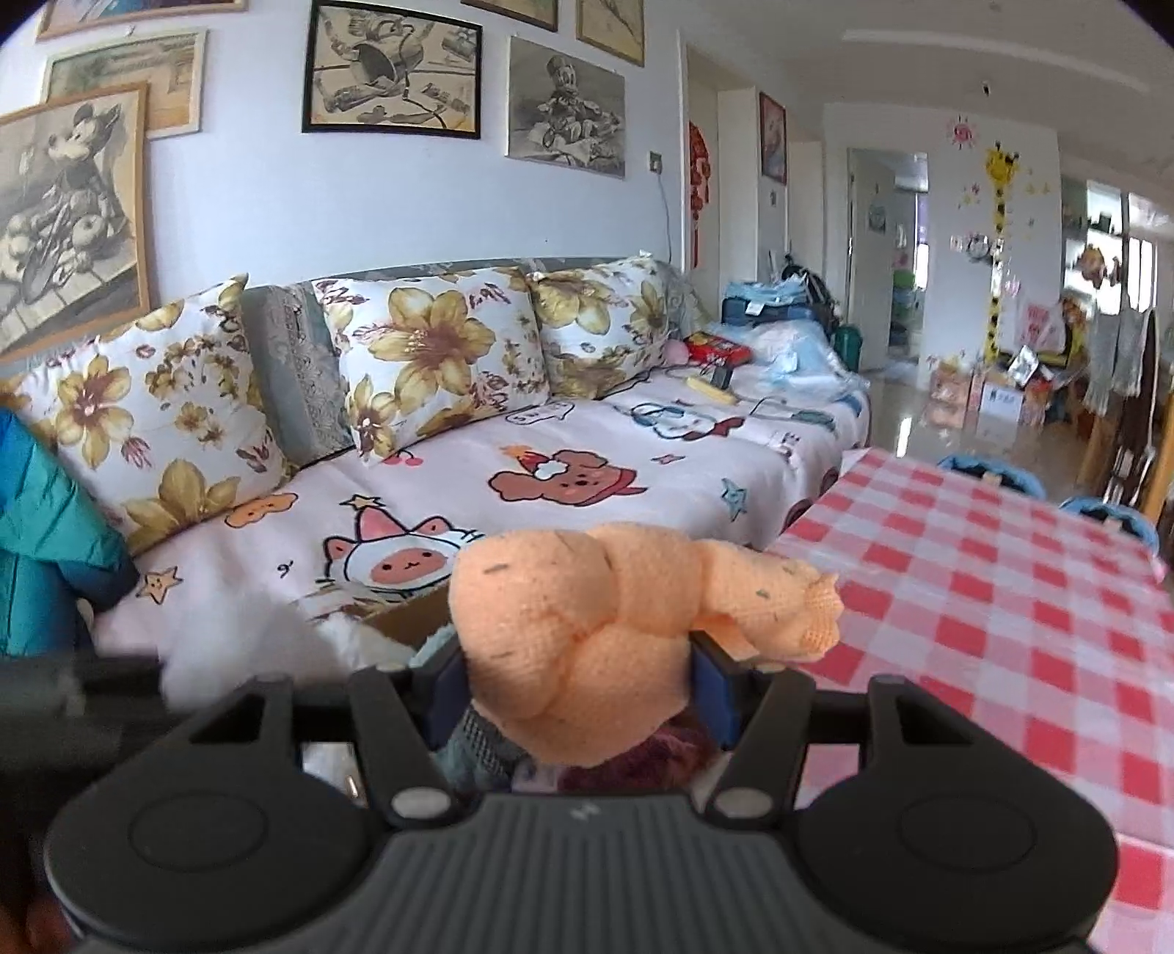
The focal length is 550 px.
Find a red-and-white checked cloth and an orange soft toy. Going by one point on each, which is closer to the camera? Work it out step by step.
Red-and-white checked cloth: at (1033, 617), depth: about 39.8 cm
Orange soft toy: at (572, 627), depth: about 11.4 cm
Depths: 11.4 < 39.8
Answer: orange soft toy
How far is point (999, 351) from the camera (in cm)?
275.9
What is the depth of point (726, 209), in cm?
242.6
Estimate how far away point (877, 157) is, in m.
2.924
